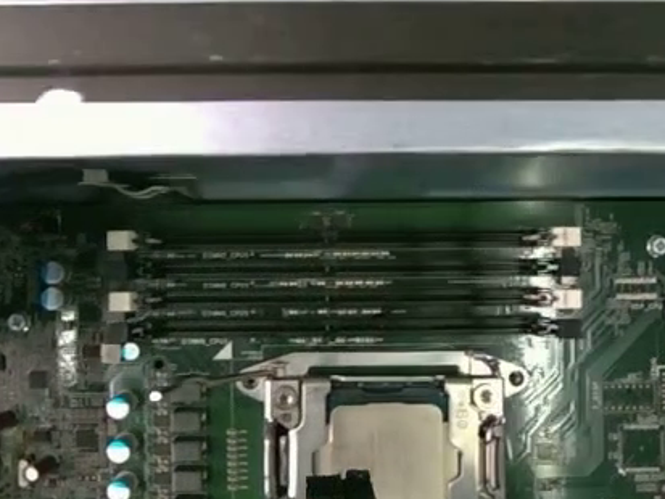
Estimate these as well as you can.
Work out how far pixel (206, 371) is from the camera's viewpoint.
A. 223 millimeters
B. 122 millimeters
A. 223 millimeters
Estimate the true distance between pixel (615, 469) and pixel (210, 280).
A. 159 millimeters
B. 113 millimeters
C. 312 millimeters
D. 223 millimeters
A. 159 millimeters
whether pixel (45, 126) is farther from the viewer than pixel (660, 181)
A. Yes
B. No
B. No
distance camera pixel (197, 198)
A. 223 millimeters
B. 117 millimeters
A. 223 millimeters
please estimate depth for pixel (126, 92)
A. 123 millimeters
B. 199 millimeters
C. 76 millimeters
C. 76 millimeters
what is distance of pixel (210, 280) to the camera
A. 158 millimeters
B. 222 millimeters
B. 222 millimeters
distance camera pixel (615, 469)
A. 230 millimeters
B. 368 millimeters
A. 230 millimeters
